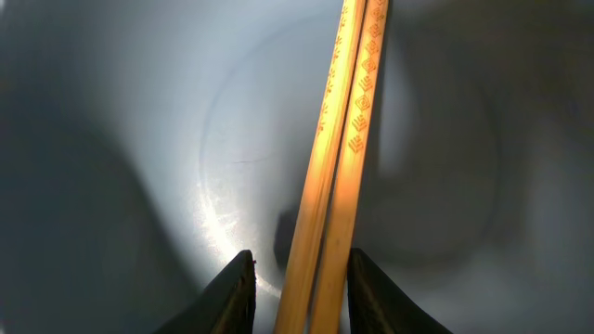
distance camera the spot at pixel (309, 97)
4.6in
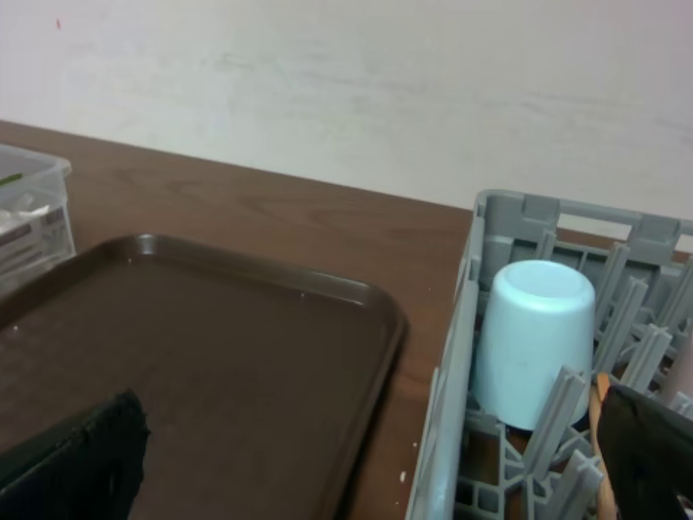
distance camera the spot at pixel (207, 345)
14.1in
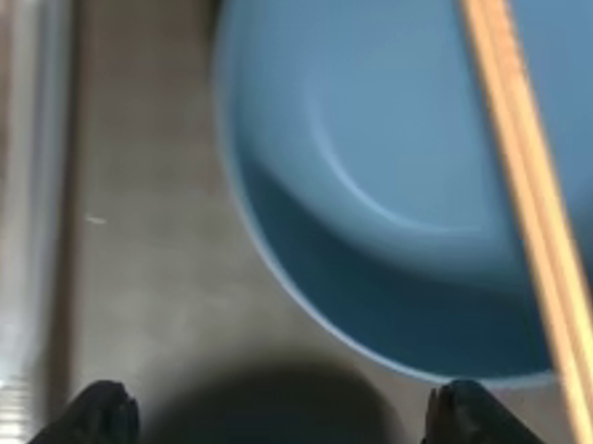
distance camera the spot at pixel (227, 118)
10.0in
